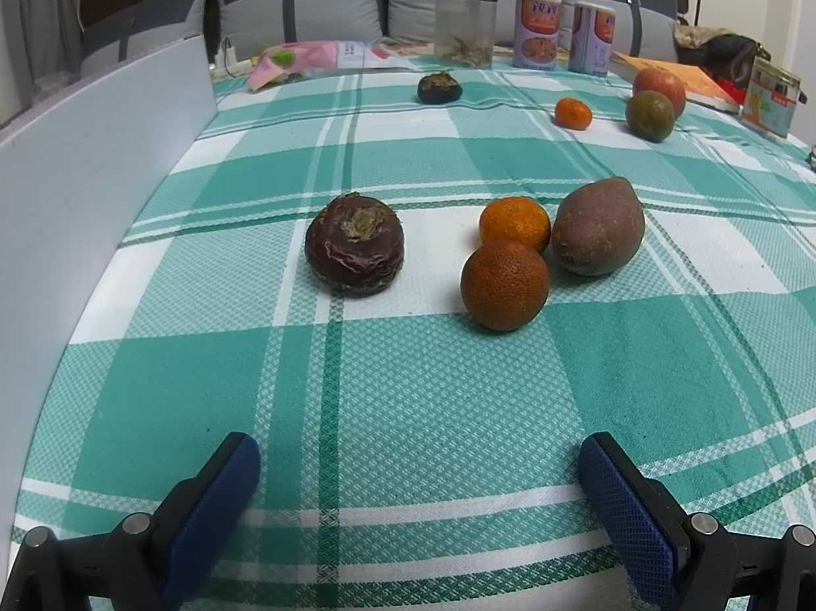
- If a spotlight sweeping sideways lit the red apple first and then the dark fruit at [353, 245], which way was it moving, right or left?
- left
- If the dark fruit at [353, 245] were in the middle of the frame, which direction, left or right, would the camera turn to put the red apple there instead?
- right
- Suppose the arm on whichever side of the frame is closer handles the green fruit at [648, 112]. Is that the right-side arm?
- yes
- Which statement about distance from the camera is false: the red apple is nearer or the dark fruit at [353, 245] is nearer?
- the red apple is nearer
